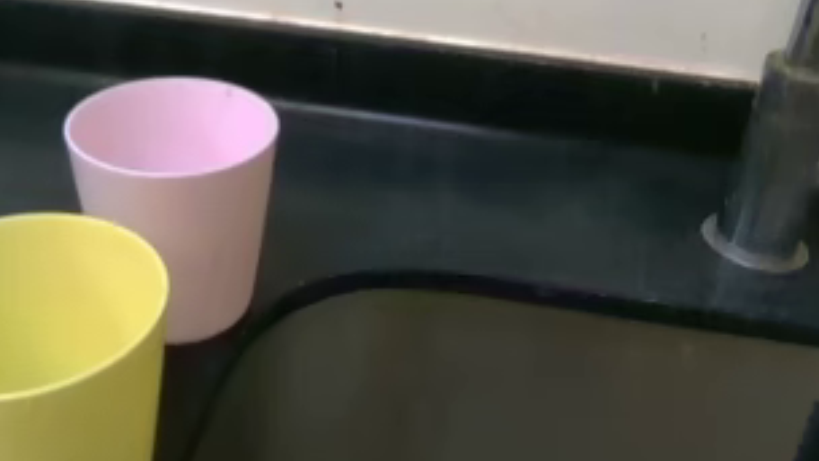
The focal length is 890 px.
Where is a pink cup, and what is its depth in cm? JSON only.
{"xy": [171, 136], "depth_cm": 34.3}
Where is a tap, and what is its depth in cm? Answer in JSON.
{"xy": [806, 149], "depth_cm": 37.1}
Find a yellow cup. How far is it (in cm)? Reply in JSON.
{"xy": [28, 300], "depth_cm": 26.2}
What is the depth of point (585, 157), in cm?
47.6
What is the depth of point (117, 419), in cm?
22.8
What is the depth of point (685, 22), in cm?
47.2
